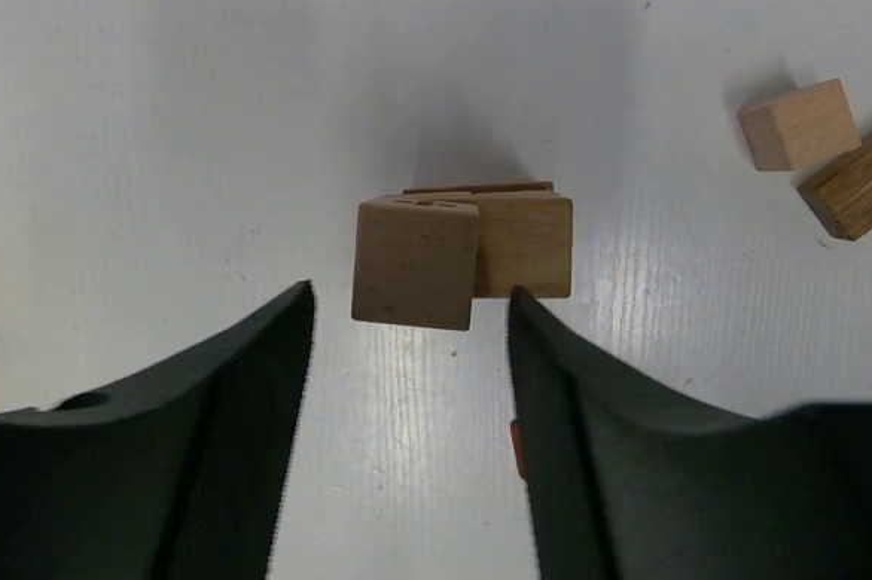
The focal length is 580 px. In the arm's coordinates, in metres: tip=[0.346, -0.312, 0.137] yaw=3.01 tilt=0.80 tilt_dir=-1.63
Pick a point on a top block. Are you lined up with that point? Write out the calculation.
Top block: at (417, 259)
Spot straight below the gripper: (407, 295)
Error right in the picture ≈ 0.004 m
Error up in the picture ≈ 0.010 m
Picture right, in the arm's axes = (cos(yaw), sin(yaw)) = (cos(3.01), sin(3.01)) = (-0.991, 0.131)
Picture up, in the arm's axes = (-sin(yaw), cos(yaw)) = (-0.131, -0.991)
Move = error right × picture right + error up × picture up = 0.004 × (-0.991, 0.131) + 0.010 × (-0.131, -0.991) = (-0.005, -0.009) m
Target = tip + move = (0.346, -0.312) + (-0.005, -0.009) = (0.341, -0.321) m
Distance to move = √((-0.005)² + (-0.009)²) = 0.010 m
Lined up (within 0.02 m)? 0.010 < 0.02, so yes
